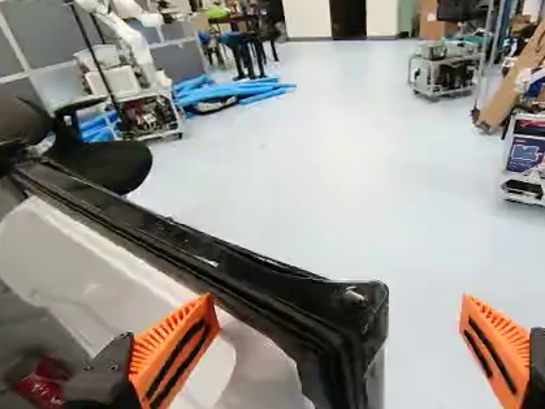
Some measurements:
What is the distance between the camera and point [432, 146]?
[1] 6.8ft
[2] 10.7ft
[3] 16.9ft
[4] 26.6ft
-> [1] 6.8ft
Determine whether point [124, 159] is positioned at a distance of less than 9ft from the camera.
[1] No
[2] Yes
-> [2] Yes
Give the range difference of point [299, 169] relative to point [381, 265].
[1] 3.1ft
[2] 1.1ft
[3] 1.9ft
-> [1] 3.1ft
How far does the camera sit from point [182, 77]?
[1] 13.5ft
[2] 6.1ft
[3] 9.1ft
-> [1] 13.5ft
How long would a straight line from point [124, 159] to point [450, 124] be?
[1] 4.8ft
[2] 7.5ft
-> [2] 7.5ft
i need the depth for point [450, 124]
[1] 12.9ft
[2] 7.8ft
-> [2] 7.8ft
Can you estimate how far point [182, 77] is from point [299, 169]?
[1] 16.8ft
[2] 63.2ft
[3] 8.6ft
[4] 32.6ft
-> [3] 8.6ft
camera to point [471, 407] distance pls
[1] 2.2ft
[2] 0.5ft
[3] 1.0ft
[4] 4.8ft
-> [1] 2.2ft
